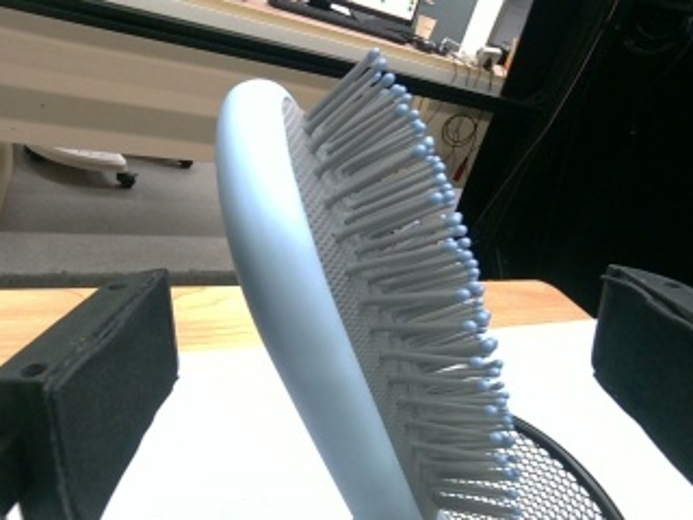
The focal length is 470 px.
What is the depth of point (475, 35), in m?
4.736
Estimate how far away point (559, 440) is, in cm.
32.3
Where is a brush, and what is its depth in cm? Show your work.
Pixel: (356, 265)
Edge pixels: (263, 338), (477, 267)
Size in the image = sqrt((477 - 263)**2 + (338 - 267)**2) = 225 px
Actual size ~ 3.8 cm
Depth = focal length * actual size / size in the image = 470 * 3.8 / 225 = 7.9 cm
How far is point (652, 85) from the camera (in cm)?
121.8
